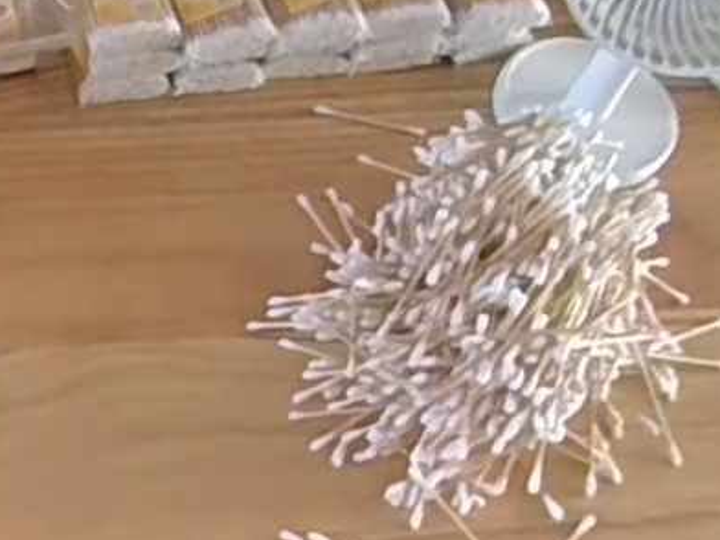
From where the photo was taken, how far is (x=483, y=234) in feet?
1.886

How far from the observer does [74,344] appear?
1.904 ft

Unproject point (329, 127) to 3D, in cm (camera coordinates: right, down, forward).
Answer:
(-2.2, -9.1, 70.0)

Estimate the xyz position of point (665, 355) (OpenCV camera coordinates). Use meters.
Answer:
(0.168, 0.048, 0.669)

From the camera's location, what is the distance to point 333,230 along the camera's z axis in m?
0.652

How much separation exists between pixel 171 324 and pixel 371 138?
0.615ft

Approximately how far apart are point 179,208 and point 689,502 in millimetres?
320

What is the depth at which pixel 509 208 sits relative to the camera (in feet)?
1.890

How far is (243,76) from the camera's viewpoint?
0.689 metres

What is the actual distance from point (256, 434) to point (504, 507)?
132mm

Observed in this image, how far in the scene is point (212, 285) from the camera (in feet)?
2.037

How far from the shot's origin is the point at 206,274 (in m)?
0.625

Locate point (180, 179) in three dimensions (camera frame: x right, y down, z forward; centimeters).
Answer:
(-11.0, -5.6, 65.5)

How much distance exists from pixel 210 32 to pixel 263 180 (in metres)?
0.096

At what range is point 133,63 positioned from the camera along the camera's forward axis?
2.137ft

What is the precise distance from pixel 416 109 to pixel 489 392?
0.783ft

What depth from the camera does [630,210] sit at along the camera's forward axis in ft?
2.013

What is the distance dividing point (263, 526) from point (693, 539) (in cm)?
22.7
